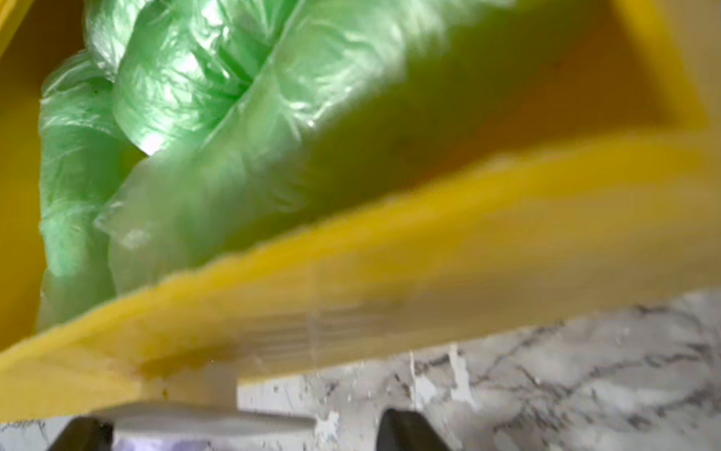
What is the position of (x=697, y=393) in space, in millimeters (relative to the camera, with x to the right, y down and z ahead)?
(76, 35, 164)

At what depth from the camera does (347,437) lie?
0.229 metres

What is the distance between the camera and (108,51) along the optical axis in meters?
0.121

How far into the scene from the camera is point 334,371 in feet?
0.771

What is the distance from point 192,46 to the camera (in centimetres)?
10.5

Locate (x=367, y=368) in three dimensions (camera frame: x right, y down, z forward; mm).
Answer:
(-1, 47, 224)

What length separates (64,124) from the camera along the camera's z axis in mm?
136

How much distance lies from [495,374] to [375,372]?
45 millimetres

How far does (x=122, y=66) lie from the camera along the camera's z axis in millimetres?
118

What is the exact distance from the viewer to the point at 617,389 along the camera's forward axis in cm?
17.4

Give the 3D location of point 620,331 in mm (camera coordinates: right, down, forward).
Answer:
(64, 24, 174)

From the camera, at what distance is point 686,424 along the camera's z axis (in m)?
0.165

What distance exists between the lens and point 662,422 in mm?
168
